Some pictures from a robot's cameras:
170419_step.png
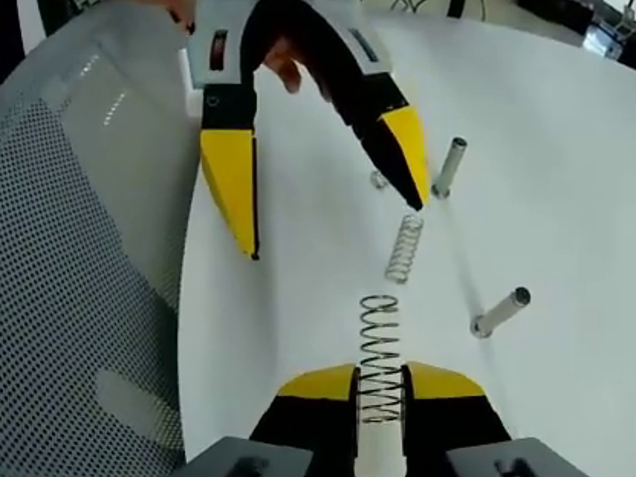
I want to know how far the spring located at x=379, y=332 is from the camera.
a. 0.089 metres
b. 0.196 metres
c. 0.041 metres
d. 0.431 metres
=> b
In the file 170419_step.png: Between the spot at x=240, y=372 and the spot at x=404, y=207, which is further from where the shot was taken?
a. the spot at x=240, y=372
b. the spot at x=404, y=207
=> b
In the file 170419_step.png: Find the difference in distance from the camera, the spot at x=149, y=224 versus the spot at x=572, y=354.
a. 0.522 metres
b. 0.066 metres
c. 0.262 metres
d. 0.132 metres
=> b
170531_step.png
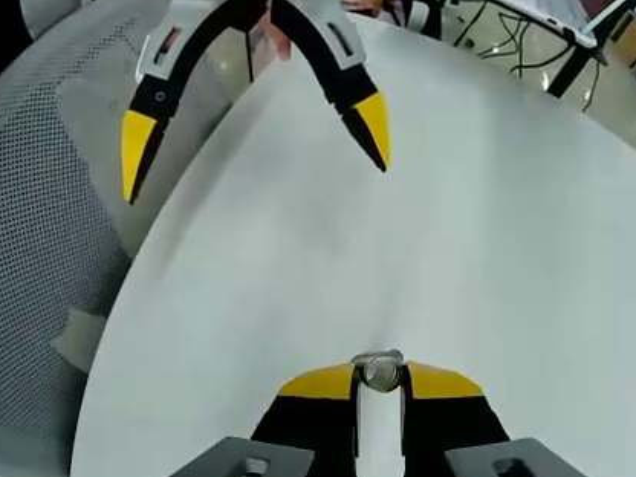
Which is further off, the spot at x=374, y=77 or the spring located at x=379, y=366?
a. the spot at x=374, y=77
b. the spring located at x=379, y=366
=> a
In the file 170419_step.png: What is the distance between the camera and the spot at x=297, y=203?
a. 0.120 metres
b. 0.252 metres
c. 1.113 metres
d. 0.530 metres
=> b
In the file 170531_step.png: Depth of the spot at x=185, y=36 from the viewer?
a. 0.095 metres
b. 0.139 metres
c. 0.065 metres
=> b
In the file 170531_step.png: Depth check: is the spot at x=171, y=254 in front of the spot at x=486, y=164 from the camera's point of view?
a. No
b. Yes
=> b
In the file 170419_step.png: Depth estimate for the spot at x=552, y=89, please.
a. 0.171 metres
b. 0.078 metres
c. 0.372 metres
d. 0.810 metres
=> c
